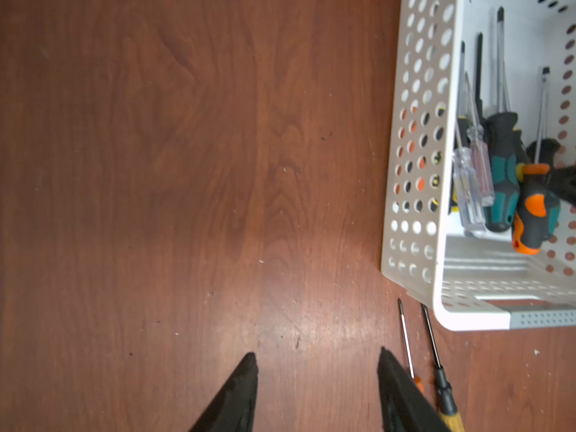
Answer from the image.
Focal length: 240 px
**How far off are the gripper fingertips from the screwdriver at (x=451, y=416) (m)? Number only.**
0.238

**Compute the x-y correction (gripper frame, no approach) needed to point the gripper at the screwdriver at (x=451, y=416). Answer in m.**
right: 0.134, down: 0.183

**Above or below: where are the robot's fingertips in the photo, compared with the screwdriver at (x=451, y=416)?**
above

